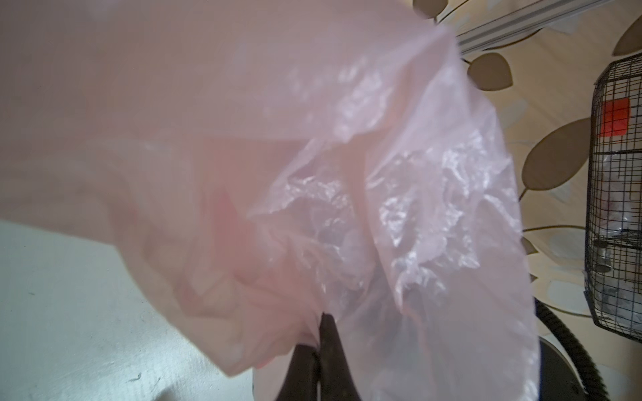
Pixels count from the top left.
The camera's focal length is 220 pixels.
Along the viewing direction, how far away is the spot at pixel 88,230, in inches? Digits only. 6.6
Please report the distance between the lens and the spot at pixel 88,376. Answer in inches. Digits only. 6.7
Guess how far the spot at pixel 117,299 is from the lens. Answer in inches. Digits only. 7.1
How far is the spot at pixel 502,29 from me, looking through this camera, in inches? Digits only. 18.0
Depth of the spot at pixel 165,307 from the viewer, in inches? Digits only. 7.6
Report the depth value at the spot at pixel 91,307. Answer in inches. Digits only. 6.7
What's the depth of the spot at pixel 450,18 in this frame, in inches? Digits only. 17.4
